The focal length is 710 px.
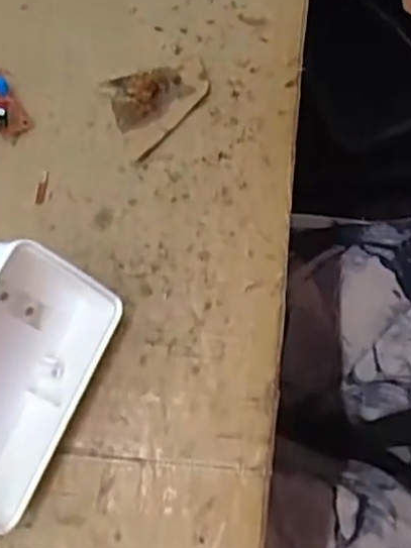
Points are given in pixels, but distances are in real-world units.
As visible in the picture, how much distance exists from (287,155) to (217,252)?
5.7 cm

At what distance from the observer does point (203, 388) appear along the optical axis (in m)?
0.291

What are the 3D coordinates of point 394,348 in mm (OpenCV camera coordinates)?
(125, 49, 470)

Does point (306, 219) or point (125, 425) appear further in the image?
point (306, 219)

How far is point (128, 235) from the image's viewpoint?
0.314 metres

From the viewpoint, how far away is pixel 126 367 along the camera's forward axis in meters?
0.295

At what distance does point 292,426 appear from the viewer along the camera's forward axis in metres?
0.532

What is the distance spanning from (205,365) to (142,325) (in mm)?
31

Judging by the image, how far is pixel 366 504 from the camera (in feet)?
1.489

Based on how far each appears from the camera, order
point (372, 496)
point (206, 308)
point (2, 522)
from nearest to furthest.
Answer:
point (2, 522) → point (206, 308) → point (372, 496)

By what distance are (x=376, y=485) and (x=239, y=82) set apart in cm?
29.0

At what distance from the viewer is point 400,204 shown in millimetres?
1038

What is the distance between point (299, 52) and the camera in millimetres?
337

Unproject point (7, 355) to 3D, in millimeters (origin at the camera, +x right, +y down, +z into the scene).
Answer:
(-74, 30, 284)

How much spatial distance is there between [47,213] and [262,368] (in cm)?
11.5

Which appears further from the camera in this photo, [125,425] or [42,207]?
[42,207]

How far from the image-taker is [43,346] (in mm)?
293

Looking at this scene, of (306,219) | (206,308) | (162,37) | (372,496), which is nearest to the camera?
(206,308)

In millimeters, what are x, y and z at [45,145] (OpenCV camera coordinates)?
(-73, -59, 330)

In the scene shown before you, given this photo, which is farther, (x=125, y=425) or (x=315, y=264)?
(x=315, y=264)

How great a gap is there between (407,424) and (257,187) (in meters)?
0.234

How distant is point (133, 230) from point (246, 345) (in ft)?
0.232

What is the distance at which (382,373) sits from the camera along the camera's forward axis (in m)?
0.475
